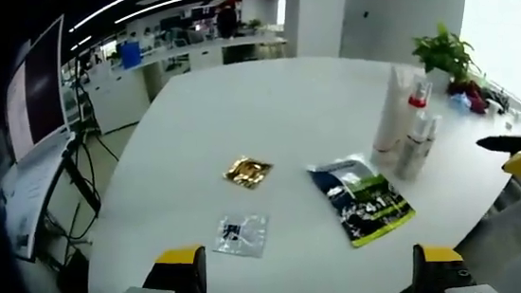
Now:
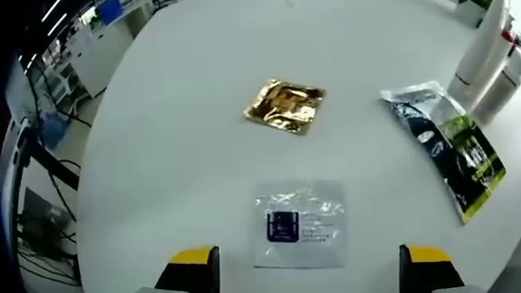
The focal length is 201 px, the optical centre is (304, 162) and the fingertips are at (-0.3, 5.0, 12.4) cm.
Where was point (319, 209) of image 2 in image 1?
[258, 222]
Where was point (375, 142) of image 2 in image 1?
[295, 195]
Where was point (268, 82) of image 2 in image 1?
[240, 157]
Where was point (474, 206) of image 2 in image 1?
[369, 236]
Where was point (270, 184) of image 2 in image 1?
[229, 212]
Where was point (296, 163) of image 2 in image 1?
[245, 204]
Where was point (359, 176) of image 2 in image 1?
[281, 215]
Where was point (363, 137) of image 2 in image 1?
[288, 192]
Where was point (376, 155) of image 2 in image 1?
[294, 202]
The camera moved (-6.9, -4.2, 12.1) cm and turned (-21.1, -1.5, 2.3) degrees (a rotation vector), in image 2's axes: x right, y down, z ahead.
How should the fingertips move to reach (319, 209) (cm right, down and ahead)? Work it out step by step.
In image 1: (258, 222)
Lens distortion: too large to triangulate
Estimated depth ≈ 14.3 cm
Right of the camera = (x - centre x) · depth / focal length = (319 - 304) · 14.3 / 201 = 1.1 cm
Down from the camera = (y - centre y) · depth / focal length = (209 - 162) · 14.3 / 201 = 3.3 cm
Offset = (right, down, depth) - fingertips = (1.1, 3.3, 14.3) - (-0.3, 5.0, 12.4) = (1.4, -1.7, 1.9) cm
Would closing now pinch that exact spot? no
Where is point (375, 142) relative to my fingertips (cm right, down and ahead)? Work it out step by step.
In image 1: (295, 195)
Lens distortion: small
Without the rotation = (295, 195) rotated by (21.1, 1.5, -2.3) degrees = (300, 120)
Disparity in x = 300 - 375 = -75 px
Pixels from centre = 300 - 304 = -4 px
Depth = (focal length · move right - pixels from centre · move ahead) / disparity = (201 · (-6.9) - (-4) · 12.1) / (-75) = (-1386.9 - (-48.4)) / (-75) = -1338.5 / (-75) = 17.8 cm
Right of the camera ≈ 6.6 cm
Down from the camera ≈ -1.9 cm
Offset = (right, down, depth) - fingertips = (6.6, -1.9, 17.8) - (-0.3, 5.0, 12.4) = (6.9, -6.9, 5.4) cm
Would closing now pinch that exact spot? no
